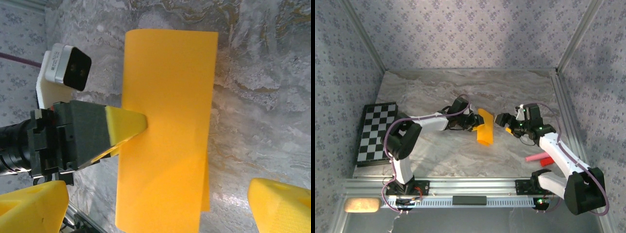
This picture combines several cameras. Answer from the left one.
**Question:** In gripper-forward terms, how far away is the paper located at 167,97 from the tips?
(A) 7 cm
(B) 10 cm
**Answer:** B

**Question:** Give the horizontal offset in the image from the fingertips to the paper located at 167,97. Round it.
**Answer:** Right by 1 cm

